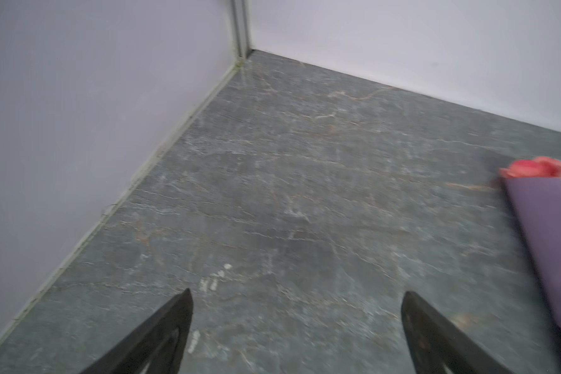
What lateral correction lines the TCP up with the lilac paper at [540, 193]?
11.4 inches right
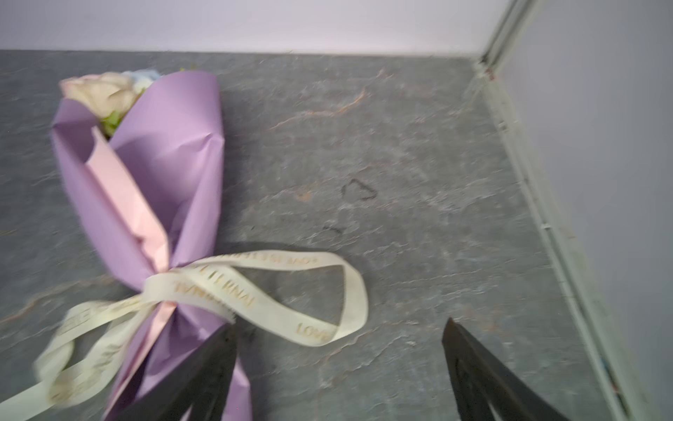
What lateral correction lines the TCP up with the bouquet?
8.4 inches left
